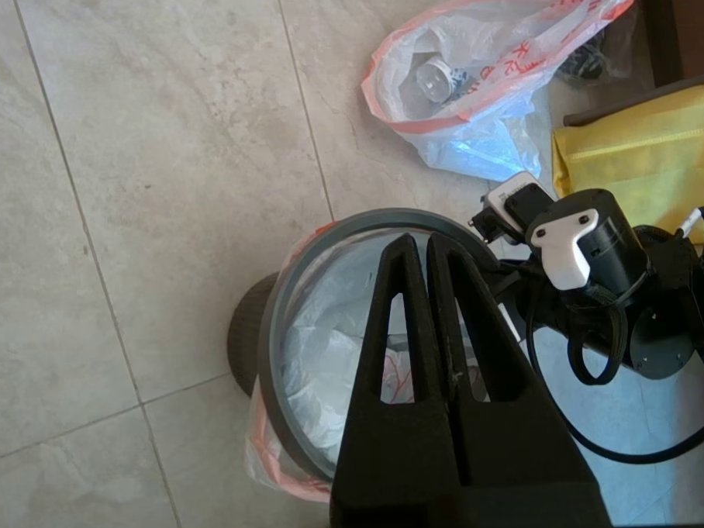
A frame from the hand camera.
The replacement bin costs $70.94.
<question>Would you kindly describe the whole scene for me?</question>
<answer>A black two-fingered gripper reaches over a round bin lined with a plastic bag, standing on a beige tiled floor. Near the top is an open plastic bag with red markings and a clear plastic item inside. On the right are a yellow item and a black and white robotic device with cables.</answer>
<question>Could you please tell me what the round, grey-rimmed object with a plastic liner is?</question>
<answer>A trash bin.</answer>
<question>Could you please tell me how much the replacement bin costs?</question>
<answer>The replacement bin costs $70.94.</answer>
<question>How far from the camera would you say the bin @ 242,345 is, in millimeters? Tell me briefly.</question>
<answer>Maybe 629 mm.</answer>
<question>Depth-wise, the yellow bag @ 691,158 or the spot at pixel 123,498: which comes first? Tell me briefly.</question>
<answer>Looks like the spot at pixel 123,498.</answer>
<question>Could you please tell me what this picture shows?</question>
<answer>It shows a black gripper over a lined trash bin on a tiled floor, with plastic bags and another robotic device nearby.</answer>
